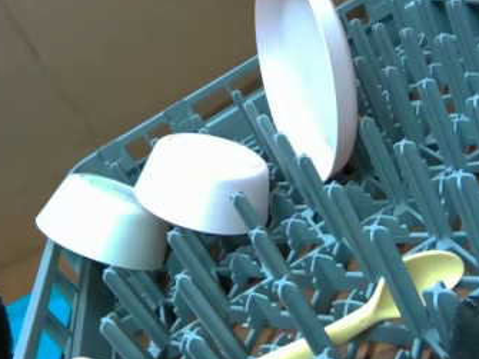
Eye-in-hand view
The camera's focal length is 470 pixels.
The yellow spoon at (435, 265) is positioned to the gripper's right.
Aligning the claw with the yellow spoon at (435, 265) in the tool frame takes 11.4 centimetres right and 9.4 centimetres down.
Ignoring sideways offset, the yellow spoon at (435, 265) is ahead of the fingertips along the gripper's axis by 13.6 centimetres.
